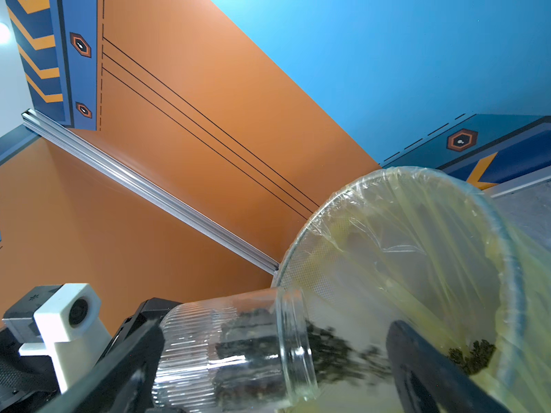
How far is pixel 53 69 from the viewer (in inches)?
21.62

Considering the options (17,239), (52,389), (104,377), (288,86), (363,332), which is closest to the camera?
(104,377)

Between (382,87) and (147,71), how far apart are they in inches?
18.58

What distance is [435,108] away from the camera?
1.278ft

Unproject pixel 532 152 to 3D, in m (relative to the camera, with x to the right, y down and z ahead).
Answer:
(0.441, -0.086, 0.397)

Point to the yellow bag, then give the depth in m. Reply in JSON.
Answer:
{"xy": [415, 250], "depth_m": 0.299}

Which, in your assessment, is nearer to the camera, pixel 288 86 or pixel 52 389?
pixel 52 389

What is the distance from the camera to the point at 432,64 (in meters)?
0.346

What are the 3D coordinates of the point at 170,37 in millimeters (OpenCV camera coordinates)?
(-193, -292, 420)

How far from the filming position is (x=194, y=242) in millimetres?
849

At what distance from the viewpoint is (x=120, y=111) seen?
1.941 ft

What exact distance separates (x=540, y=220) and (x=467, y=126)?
0.172 metres

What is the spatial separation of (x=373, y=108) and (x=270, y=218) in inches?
17.51

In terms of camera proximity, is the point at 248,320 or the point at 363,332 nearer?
the point at 248,320

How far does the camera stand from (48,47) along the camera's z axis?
50.6cm

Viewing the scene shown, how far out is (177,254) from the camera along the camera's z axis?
80.3cm

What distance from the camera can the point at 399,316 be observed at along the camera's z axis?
351 millimetres

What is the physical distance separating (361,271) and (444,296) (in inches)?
4.20
